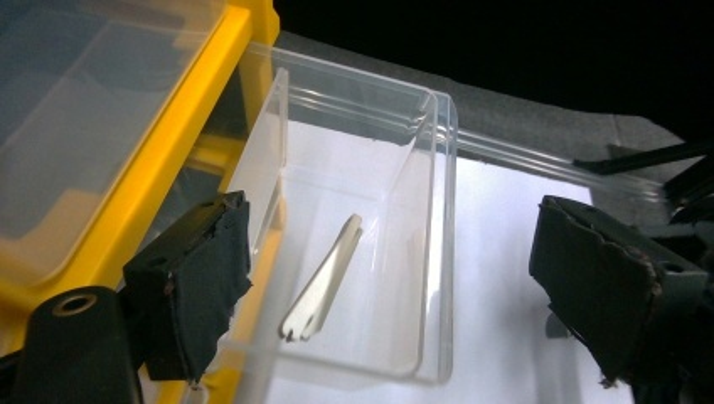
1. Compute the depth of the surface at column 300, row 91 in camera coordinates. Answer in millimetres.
167 millimetres.
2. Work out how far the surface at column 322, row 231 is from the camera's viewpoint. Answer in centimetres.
33.7 centimetres.
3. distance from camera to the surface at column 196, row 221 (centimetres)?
8.0 centimetres.
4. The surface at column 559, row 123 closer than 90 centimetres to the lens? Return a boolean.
False
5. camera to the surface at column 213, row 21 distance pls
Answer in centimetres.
13.2 centimetres.
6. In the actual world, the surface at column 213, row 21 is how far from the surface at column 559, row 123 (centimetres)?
154.0 centimetres.
